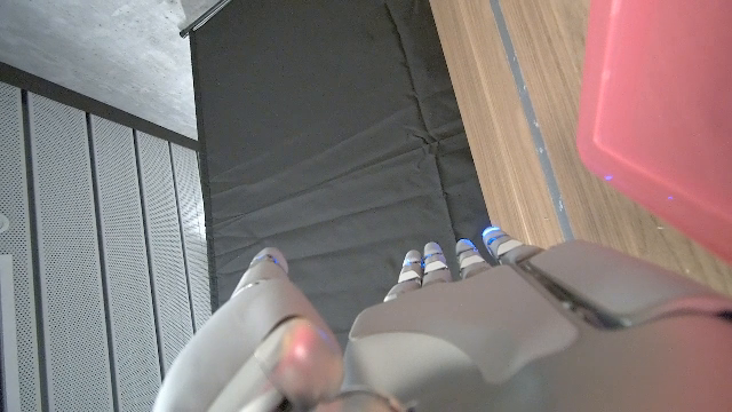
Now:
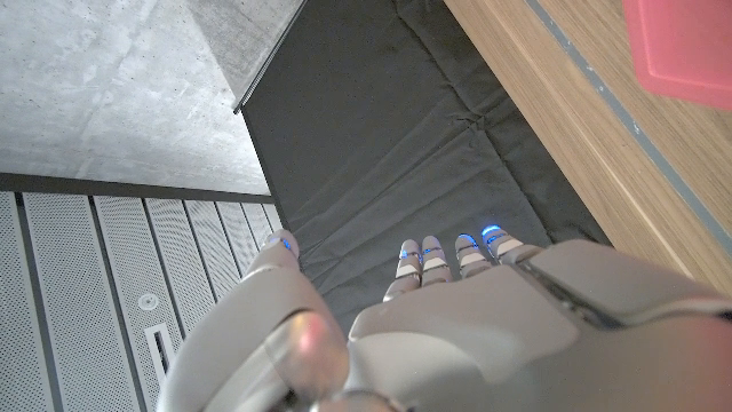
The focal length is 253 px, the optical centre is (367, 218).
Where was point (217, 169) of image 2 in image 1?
[146, 94]
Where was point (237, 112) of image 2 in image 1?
[184, 35]
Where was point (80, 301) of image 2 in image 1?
out of view
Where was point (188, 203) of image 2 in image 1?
[95, 119]
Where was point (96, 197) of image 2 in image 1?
out of view
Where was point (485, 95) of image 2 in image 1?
[445, 121]
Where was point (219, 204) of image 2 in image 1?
[139, 134]
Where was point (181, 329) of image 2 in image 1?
[35, 265]
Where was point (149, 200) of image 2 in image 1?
[33, 96]
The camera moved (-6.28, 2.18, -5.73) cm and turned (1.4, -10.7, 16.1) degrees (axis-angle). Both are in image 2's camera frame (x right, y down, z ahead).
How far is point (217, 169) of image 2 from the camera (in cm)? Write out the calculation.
In image 1: (146, 94)
Lens distortion: small, but non-square pixels can throw off triangulation
Depth by eye: about 156.0 cm
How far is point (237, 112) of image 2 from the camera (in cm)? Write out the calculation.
In image 1: (184, 35)
Lens distortion: small, but non-square pixels can throw off triangulation
Depth by eye: about 126.5 cm
